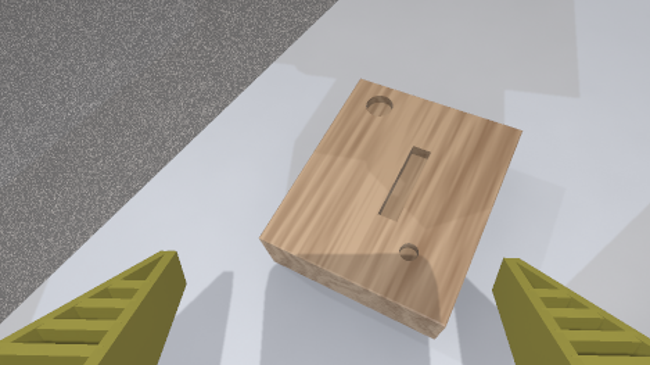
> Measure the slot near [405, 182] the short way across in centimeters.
0.7 centimetres
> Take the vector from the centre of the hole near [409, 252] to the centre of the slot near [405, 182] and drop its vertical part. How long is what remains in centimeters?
2.7 centimetres
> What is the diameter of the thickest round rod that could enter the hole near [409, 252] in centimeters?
0.7 centimetres
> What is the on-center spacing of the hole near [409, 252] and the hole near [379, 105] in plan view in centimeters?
6.5 centimetres
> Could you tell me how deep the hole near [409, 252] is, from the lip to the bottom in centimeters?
0.4 centimetres
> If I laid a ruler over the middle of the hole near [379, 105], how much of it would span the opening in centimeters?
1.1 centimetres
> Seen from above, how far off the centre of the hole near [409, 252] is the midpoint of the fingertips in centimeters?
2.7 centimetres
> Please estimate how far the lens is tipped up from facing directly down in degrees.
32°
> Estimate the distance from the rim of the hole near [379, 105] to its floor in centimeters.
0.4 centimetres
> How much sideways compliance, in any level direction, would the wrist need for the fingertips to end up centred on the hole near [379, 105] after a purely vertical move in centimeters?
8.1 centimetres
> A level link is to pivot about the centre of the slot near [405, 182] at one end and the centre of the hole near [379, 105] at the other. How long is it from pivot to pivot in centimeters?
3.8 centimetres
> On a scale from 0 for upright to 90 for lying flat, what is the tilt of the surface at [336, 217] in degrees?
90°
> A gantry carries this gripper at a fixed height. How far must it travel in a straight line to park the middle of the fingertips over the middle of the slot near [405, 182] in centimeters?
4.9 centimetres
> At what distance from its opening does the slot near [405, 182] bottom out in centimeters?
0.5 centimetres
